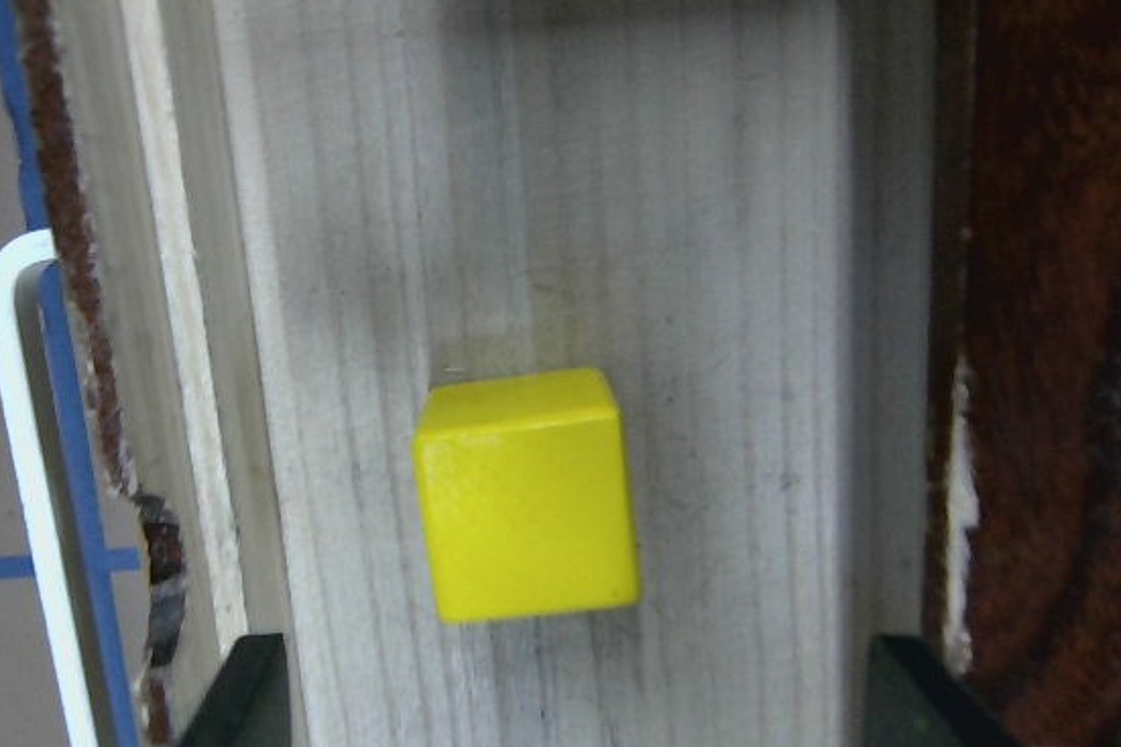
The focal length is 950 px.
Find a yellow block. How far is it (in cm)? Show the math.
Location: (521, 473)
Edges: (422, 509), (628, 484)
Size in pixels = √((628 − 422)² + (509 − 484)²) = 208 px
Real size ≈ 4.5 cm
Depth = focal length × real size ÷ size in pixels = 950 × 4.5 ÷ 208 = 20.6 cm
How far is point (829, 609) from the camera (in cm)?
27.0
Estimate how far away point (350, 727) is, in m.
0.275
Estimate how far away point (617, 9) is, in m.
0.239
